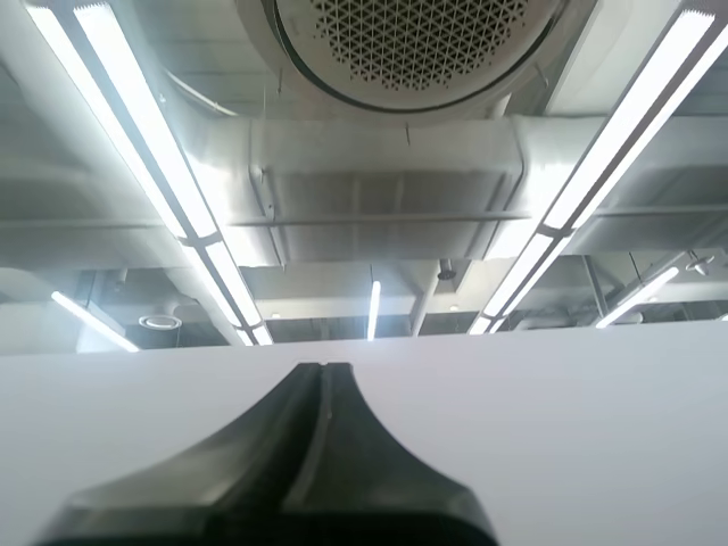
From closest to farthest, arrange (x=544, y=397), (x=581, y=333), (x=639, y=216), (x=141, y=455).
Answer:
(x=141, y=455), (x=544, y=397), (x=581, y=333), (x=639, y=216)

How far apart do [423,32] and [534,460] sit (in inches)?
48.19

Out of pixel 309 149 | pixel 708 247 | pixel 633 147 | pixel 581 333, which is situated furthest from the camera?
pixel 708 247

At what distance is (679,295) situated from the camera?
4.236 m

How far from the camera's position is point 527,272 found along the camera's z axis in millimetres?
2810

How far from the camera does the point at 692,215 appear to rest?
8.593 ft

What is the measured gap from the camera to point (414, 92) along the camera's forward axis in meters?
1.526

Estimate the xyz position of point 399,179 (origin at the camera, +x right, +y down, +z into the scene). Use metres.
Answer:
(0.140, -0.468, 2.240)

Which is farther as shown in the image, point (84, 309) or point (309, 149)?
point (84, 309)

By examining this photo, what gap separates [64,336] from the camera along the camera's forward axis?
4.064 metres

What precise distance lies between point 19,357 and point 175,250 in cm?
228.3

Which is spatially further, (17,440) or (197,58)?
(197,58)

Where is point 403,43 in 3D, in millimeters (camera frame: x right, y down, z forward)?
(95, -698, 1345)

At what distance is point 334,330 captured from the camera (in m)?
5.166

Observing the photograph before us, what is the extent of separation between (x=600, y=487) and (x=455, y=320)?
4.704 metres

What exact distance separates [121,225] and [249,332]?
1.390 meters

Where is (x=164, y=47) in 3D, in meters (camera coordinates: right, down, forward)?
(-1.203, -1.302, 2.537)

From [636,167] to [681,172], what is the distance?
27.7cm

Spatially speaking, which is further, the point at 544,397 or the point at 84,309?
the point at 84,309

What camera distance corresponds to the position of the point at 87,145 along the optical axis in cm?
200.5

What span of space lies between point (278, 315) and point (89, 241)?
2205mm

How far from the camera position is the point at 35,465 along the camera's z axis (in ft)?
1.694

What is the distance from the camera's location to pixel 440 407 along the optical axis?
571mm
